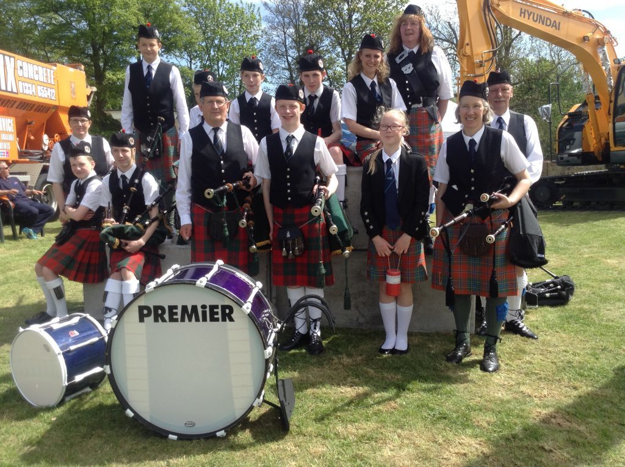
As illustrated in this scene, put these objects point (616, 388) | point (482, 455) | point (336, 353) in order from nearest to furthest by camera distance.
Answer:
point (482, 455), point (616, 388), point (336, 353)

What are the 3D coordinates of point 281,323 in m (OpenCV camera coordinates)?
(-0.16, 0.48, 2.79)

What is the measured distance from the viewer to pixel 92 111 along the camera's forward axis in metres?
22.8

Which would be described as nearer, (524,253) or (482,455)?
(482,455)

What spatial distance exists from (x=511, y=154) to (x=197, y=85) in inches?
121

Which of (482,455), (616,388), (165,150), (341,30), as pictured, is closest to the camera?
(482,455)

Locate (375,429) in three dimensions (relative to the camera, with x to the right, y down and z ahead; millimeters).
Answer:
(321, 1006, 2703)

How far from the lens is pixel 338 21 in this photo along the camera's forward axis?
22.2 meters

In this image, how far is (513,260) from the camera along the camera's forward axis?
3.25 m

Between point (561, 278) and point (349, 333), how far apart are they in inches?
80.8

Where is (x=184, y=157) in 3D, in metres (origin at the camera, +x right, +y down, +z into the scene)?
(-0.89, -0.53, 3.63)

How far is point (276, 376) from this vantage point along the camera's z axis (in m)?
2.77

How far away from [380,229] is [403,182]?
0.35 m

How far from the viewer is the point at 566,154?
37.1 feet

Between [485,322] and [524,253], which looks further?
[485,322]

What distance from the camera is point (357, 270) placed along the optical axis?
4234 millimetres

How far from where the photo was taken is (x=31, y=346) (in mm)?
2975

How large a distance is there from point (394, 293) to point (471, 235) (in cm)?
66

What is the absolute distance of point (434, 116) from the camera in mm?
4121

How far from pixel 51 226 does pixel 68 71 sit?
165 inches

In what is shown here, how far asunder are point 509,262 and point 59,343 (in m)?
2.71

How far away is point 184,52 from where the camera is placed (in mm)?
27625

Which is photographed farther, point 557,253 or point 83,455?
point 557,253
